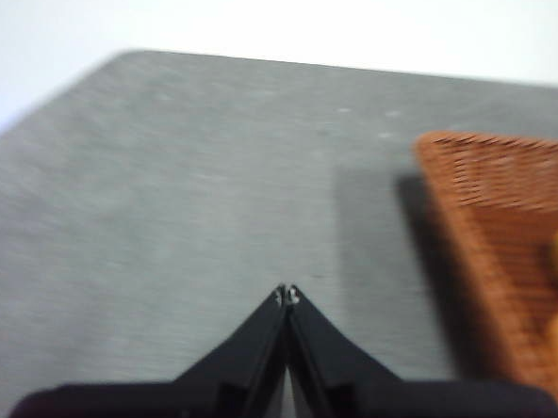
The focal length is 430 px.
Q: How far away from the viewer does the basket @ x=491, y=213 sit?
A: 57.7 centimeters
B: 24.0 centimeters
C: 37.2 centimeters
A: C: 37.2 centimeters
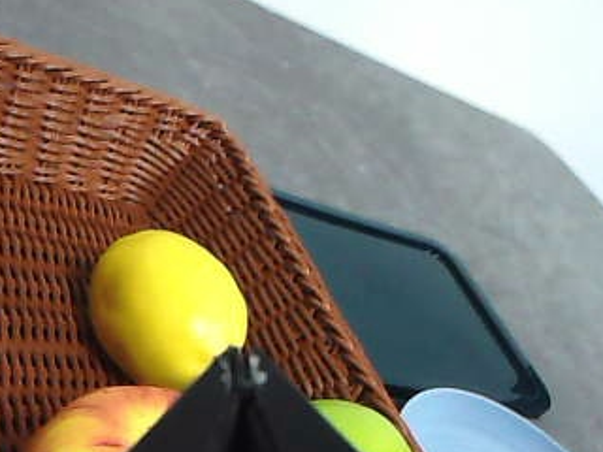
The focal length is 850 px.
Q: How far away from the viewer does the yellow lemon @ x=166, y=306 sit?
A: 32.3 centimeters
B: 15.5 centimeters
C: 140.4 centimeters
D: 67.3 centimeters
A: A: 32.3 centimeters
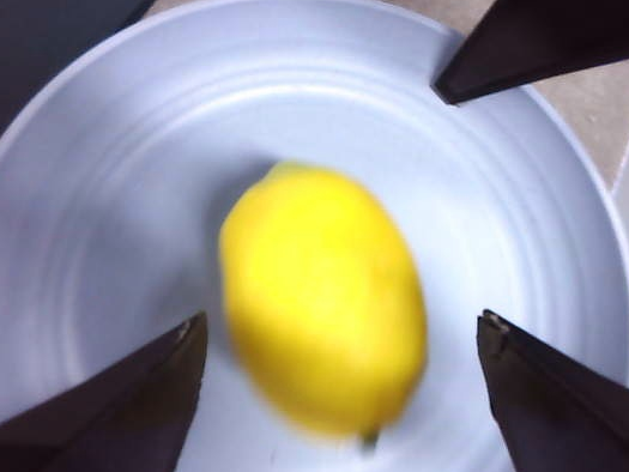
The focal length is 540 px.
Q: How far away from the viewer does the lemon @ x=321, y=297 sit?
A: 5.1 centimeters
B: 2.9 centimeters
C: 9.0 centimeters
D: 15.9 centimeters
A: D: 15.9 centimeters
